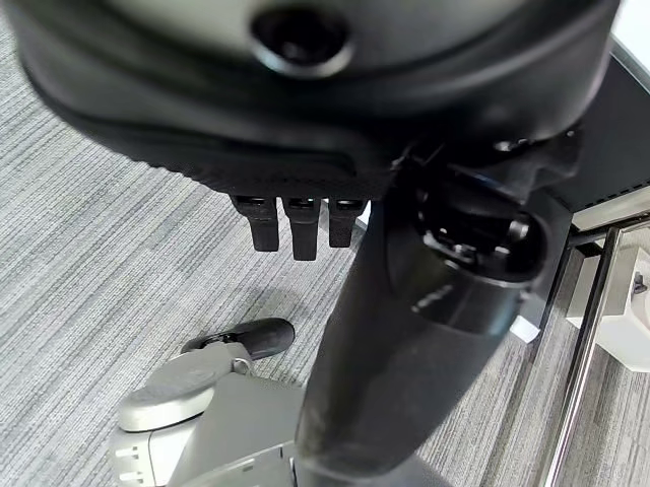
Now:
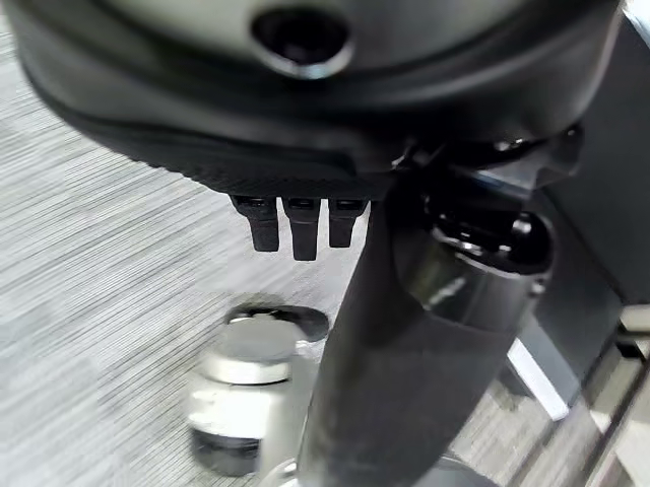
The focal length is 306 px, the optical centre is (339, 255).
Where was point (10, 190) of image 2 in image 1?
out of view
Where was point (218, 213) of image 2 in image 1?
[150, 255]
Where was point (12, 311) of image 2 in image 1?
out of view
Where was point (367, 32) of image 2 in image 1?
on the gripper
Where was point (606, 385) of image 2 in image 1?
[571, 289]
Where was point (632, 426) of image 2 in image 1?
[603, 319]
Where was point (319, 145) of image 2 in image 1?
on the gripper
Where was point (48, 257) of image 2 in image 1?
out of view
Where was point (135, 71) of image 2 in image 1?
on the gripper
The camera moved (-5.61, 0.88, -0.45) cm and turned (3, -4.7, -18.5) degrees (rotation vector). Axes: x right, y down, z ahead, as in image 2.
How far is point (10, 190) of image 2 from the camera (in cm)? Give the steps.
In image 1: out of view, so can't triangulate
Depth by eye ≈ 54.0 cm
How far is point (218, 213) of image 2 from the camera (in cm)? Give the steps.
In image 1: (150, 255)
Lens distortion: small
With the camera's turn undone = (150, 255) rotated by (-3, 4.7, 18.5) degrees = (190, 217)
Shift in x = 190 − 218 = -28 px
Pixels from centre = 190 − 339 = -149 px
Depth = (focal length × move right − pixels from centre × move ahead) / shift = (306 × (-5.61) − (-149) × (-0.45)) / (-28) = (-1716.66 − 67.05) / (-28) = -1783.71 / (-28) = 63.7 cm
